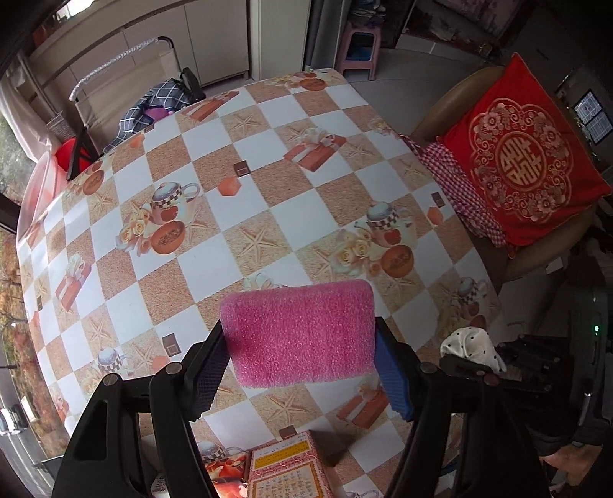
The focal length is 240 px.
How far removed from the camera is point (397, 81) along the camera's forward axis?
1.217 m

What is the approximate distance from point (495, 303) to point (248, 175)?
1.422ft

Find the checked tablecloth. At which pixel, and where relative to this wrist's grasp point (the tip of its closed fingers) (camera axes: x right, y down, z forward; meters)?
(245, 199), offset (-0.070, -0.114, 0.157)

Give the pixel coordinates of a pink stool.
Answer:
(360,45)

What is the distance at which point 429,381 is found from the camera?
65 mm

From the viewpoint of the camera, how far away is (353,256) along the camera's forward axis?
283 mm

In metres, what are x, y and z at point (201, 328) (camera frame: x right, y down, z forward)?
(-0.114, 0.076, 0.246)

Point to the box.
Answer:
(287, 467)

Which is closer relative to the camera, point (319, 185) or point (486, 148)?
point (319, 185)

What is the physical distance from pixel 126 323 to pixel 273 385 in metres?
0.250

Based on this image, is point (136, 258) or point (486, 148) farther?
point (486, 148)

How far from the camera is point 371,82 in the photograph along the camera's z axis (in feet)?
3.864

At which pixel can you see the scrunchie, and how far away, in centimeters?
(469, 343), 15.1 centimeters

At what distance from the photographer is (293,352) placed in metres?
0.100

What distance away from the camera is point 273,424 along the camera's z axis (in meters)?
0.226

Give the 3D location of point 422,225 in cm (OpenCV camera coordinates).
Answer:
(17.4, -5.3, 30.4)

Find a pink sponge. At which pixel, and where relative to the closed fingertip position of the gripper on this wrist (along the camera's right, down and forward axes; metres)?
[301,332], offset (0.000, -0.004, -0.031)

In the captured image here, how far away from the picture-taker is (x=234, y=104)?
315 mm

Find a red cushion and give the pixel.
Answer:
(525, 160)

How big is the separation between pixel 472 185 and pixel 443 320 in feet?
1.386

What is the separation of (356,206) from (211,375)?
0.272m

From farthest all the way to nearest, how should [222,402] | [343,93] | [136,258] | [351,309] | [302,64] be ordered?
[302,64] → [343,93] → [136,258] → [222,402] → [351,309]

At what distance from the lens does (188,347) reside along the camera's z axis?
0.239 m
